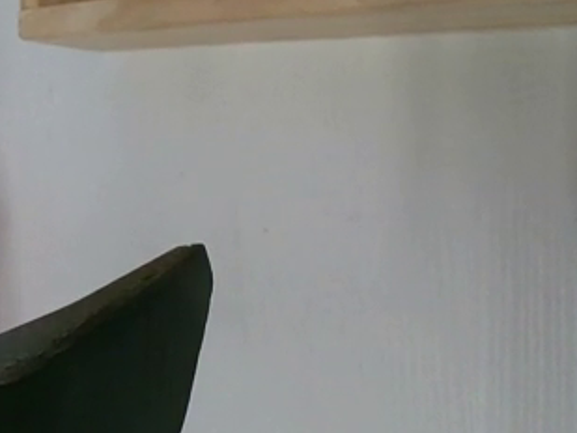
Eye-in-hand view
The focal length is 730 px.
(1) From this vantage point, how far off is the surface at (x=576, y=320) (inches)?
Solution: Around 10.9 in
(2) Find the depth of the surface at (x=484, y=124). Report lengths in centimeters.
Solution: Around 29.9 cm
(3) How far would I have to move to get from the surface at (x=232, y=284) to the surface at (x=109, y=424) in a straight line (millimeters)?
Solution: Around 296 mm
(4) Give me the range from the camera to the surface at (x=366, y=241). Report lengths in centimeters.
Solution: Around 34.6 cm
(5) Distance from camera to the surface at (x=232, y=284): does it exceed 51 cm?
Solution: No
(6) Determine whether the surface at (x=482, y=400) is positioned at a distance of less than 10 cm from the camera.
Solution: No
